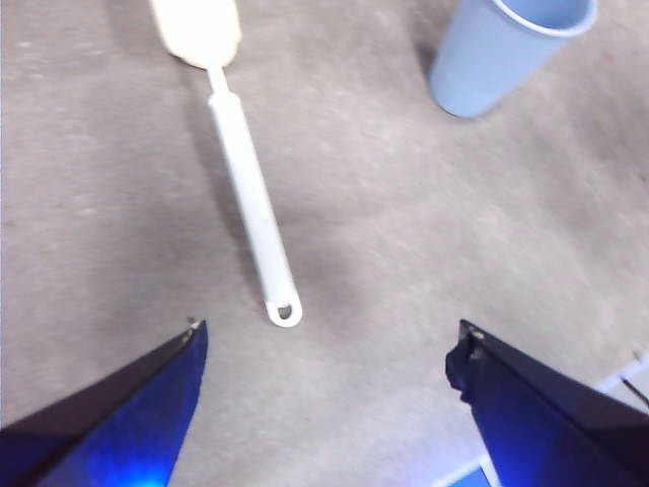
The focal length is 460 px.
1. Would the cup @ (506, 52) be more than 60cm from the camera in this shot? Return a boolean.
False
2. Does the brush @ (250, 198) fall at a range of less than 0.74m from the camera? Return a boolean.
True
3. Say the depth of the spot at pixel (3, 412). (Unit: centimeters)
24.5
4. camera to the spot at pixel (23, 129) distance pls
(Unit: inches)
11.9
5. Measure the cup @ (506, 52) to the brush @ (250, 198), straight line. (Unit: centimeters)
19.3
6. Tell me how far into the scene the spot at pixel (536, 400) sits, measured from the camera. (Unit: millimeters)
75
